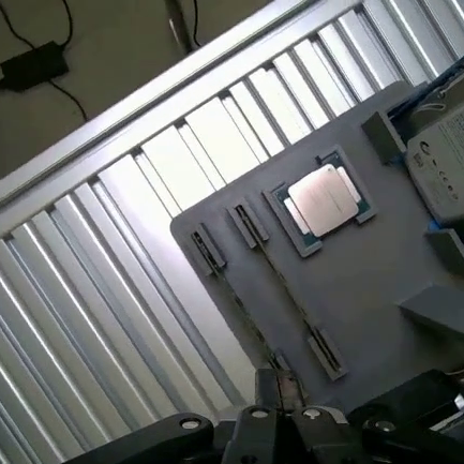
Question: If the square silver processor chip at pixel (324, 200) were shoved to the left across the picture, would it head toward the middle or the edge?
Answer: the middle

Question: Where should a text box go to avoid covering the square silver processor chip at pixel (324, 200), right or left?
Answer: left

